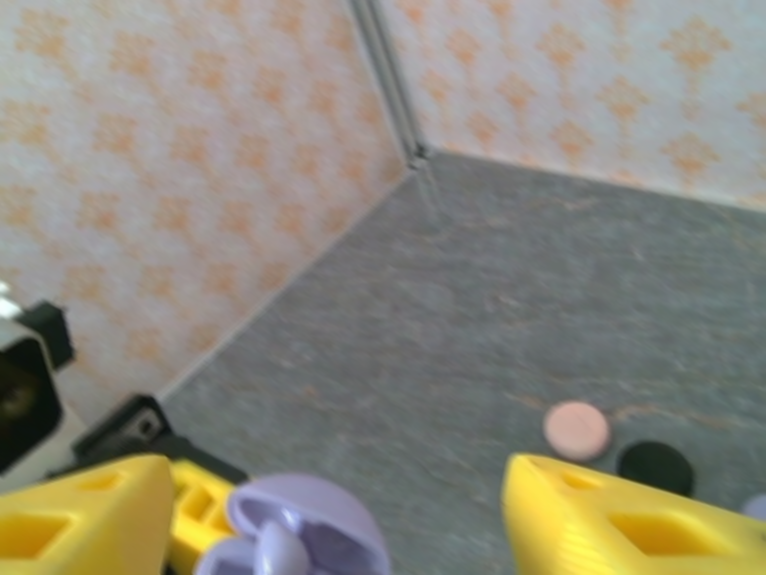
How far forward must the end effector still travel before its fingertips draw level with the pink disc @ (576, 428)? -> 268 millimetres
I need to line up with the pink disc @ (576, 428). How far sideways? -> right by 197 millimetres
